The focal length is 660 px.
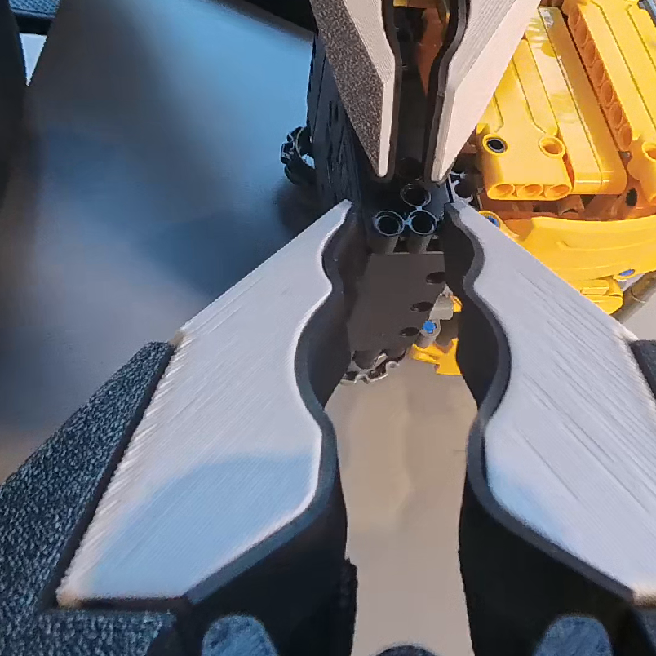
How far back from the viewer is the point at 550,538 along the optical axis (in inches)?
2.66

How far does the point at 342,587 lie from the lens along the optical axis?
0.661 ft

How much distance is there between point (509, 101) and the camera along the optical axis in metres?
0.172

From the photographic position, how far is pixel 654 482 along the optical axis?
7.1 centimetres

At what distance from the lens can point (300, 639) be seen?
194 mm

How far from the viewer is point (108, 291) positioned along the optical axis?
0.804 ft

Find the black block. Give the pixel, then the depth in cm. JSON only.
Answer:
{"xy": [396, 296], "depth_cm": 16.7}
